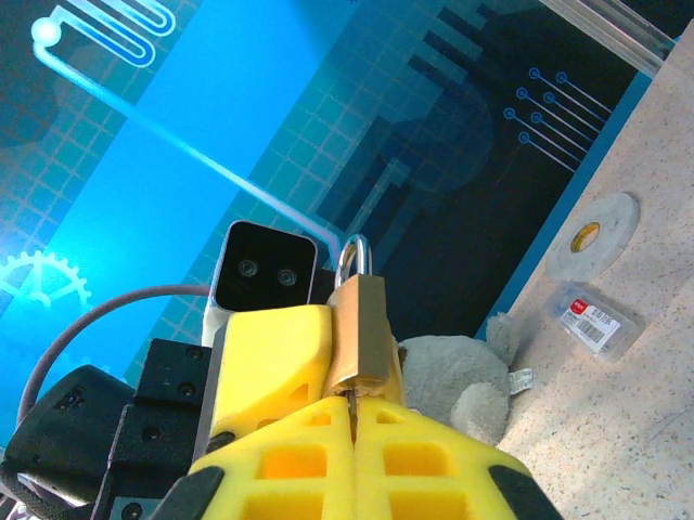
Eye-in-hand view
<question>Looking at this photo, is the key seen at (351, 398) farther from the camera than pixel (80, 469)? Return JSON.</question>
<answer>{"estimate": false}</answer>
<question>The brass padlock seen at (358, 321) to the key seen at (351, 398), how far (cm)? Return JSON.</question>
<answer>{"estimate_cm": 1.6}</answer>
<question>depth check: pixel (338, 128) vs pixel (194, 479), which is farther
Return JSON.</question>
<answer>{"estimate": "pixel (338, 128)"}</answer>
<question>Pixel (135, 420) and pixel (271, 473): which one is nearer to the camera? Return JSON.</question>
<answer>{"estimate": "pixel (271, 473)"}</answer>
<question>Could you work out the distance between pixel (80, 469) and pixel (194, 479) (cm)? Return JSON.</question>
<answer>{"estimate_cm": 17.0}</answer>
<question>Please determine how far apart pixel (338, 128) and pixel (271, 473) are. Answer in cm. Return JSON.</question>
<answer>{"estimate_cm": 60.4}</answer>
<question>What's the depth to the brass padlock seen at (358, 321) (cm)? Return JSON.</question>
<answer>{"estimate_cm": 9.1}</answer>
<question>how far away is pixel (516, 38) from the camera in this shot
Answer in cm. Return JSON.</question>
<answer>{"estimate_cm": 64.3}</answer>
